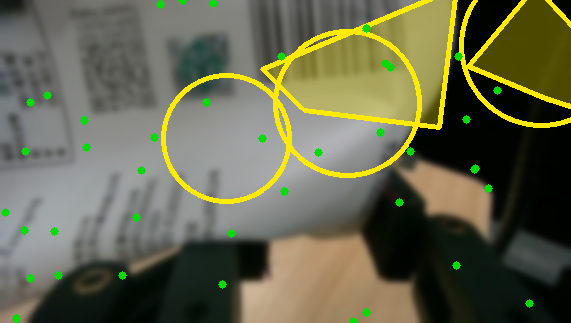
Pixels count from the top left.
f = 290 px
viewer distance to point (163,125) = 7.3 cm.
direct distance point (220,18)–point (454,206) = 30.5 cm.
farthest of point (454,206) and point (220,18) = Point (454,206).
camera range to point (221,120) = 7.2 cm.
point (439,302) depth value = 6.7 cm.
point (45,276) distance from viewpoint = 6.5 cm.
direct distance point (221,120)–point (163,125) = 1.5 cm.
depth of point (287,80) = 7.0 cm.
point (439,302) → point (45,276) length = 9.0 cm.
